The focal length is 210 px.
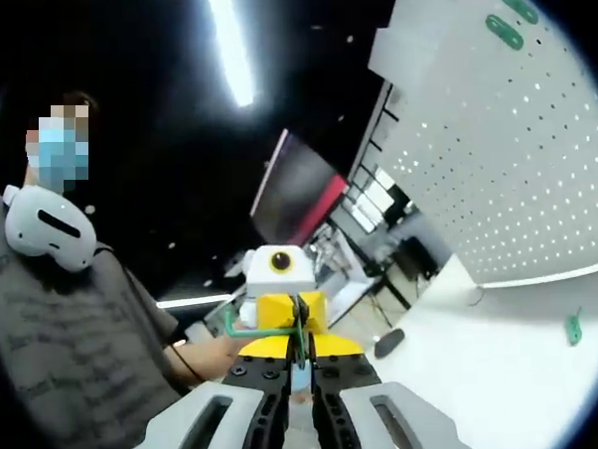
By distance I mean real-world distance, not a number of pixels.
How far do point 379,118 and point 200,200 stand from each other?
3.629m

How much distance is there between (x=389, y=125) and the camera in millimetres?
3578

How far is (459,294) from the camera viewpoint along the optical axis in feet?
1.249

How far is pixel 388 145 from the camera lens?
344 millimetres

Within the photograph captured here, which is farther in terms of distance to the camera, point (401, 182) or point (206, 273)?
point (206, 273)

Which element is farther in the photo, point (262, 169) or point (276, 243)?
point (262, 169)

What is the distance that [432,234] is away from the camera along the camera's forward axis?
2.082m

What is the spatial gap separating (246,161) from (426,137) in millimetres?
2802

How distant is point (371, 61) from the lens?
2.169 meters

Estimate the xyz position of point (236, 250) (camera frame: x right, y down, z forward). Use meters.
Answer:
(-1.401, 0.586, 4.585)

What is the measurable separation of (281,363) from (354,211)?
5.746 m

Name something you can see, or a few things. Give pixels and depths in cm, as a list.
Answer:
- thin green hook (267, 332): 10.2 cm

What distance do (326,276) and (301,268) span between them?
457.4 centimetres

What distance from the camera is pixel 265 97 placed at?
2.129 m

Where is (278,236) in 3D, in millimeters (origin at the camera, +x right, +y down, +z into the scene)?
(-101, 61, 1038)

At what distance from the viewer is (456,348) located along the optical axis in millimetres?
250

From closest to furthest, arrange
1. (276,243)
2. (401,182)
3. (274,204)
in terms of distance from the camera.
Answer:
1. (401,182)
2. (274,204)
3. (276,243)

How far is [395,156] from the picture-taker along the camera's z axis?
0.349 m
